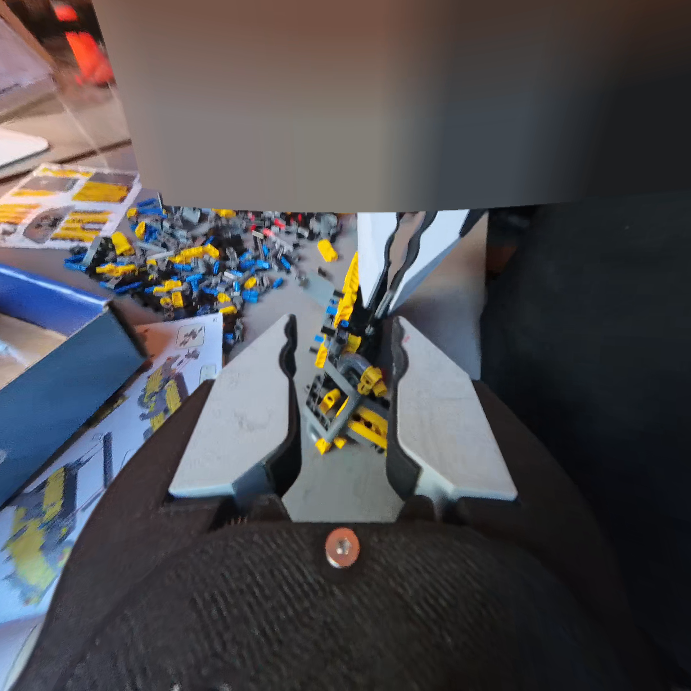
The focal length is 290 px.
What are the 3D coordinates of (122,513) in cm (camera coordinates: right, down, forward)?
(-4.5, 3.4, 5.8)

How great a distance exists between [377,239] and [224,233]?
244mm

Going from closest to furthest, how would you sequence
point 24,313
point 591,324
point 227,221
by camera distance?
point 591,324
point 24,313
point 227,221

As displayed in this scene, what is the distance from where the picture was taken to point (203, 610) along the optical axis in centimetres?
4.3

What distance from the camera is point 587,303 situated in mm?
172

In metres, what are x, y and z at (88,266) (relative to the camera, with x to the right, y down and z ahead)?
(-0.244, -0.075, 0.275)

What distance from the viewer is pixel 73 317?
19.4 cm

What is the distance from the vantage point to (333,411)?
0.18 m

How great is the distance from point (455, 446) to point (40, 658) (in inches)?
3.13

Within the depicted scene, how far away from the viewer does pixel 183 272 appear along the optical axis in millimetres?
292

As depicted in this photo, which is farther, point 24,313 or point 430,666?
point 24,313

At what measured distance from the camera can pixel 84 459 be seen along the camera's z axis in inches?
6.77

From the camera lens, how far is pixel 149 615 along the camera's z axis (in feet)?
0.14

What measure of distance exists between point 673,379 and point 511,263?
172 mm

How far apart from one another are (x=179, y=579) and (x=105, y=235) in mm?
389

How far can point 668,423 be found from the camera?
128mm

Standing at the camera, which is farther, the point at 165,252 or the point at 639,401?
the point at 165,252

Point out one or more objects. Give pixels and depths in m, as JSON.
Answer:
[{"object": "grey table", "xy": [269, 310], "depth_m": 0.279}, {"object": "open instruction booklet", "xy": [164, 381], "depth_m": 0.213}, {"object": "blue box", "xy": [56, 366], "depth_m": 0.153}, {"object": "sticker sheet", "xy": [63, 209], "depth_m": 0.333}]
